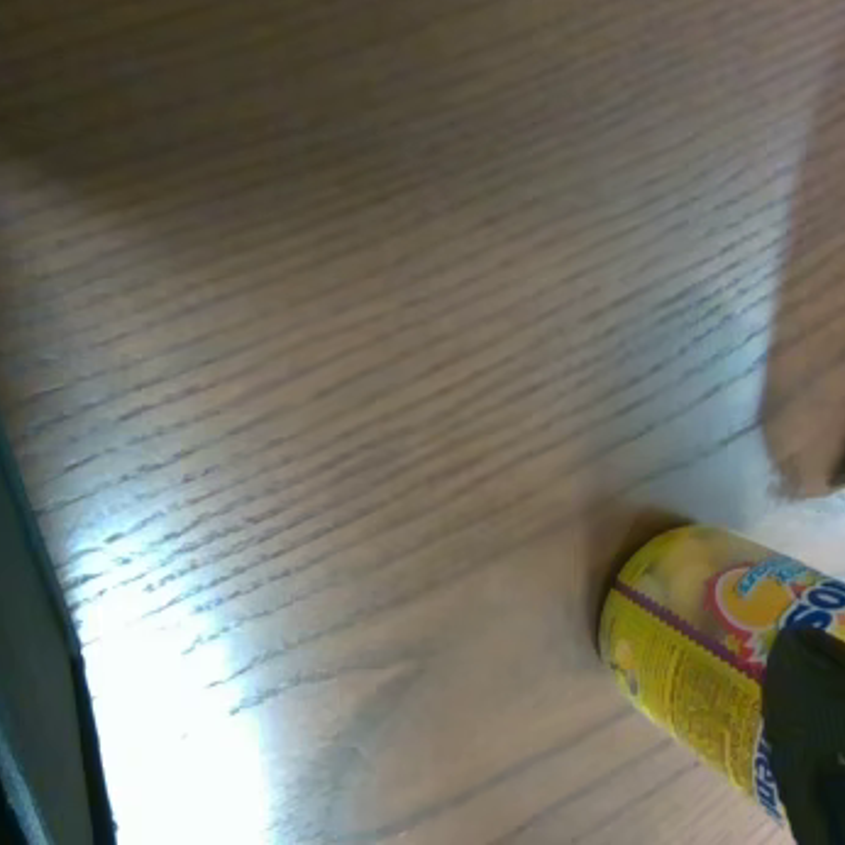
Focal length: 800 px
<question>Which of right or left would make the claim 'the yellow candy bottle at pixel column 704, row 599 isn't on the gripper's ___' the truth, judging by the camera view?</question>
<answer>left</answer>
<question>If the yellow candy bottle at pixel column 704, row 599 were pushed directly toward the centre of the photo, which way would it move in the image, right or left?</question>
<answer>left</answer>
